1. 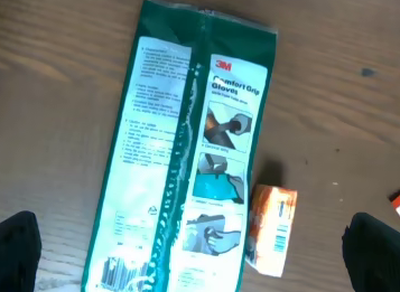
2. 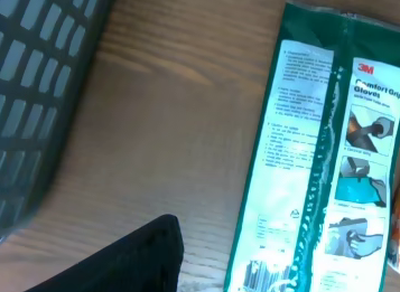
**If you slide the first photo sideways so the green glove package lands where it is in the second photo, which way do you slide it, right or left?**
right

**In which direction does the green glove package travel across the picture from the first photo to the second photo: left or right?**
right

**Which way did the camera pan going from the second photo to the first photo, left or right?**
right

